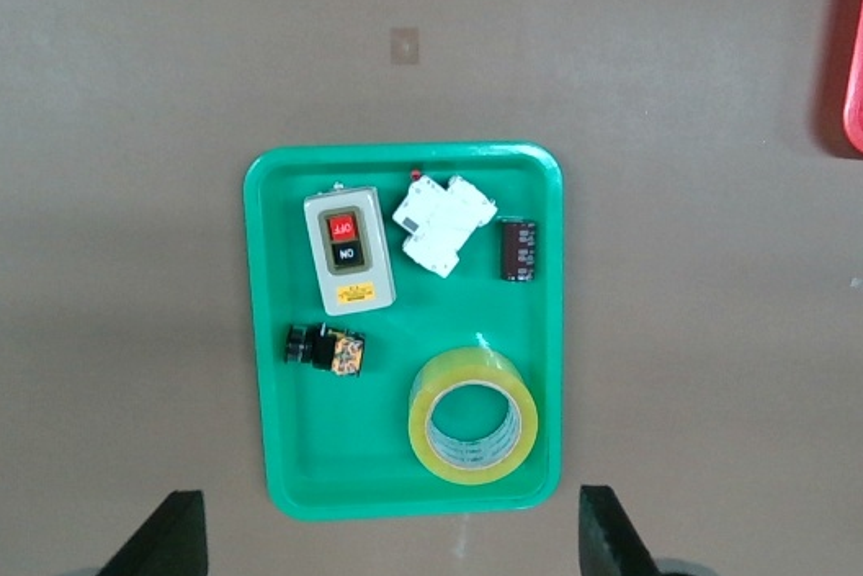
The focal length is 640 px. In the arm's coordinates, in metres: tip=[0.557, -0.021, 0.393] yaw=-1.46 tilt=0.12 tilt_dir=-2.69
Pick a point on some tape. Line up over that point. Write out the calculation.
Tape: at (468, 462)
Where the gripper would land: (404, 248)
Error right in the image ≈ 0.050 m
Error up in the image ≈ -0.191 m
Image right, in the arm's axes = (cos(yaw), sin(yaw)) = (cos(-1.46), sin(-1.46)) = (0.111, -0.994)
Image up, in the arm's axes = (-sin(yaw), cos(yaw)) = (0.994, 0.111)
Move = error right * image right + error up * image up = 0.050 * (0.111, -0.994) + (-0.191) * (0.994, 0.111) = (-0.184, -0.071) m
Goal = tip + move = (0.557, -0.021) + (-0.184, -0.071) = (0.373, -0.092) m
Length of the move = sqrt((-0.184)^2 + (-0.071)^2) = 0.197 m
Lined up before the move (within 0.02 m)? 0.197 >= 0.02, so no
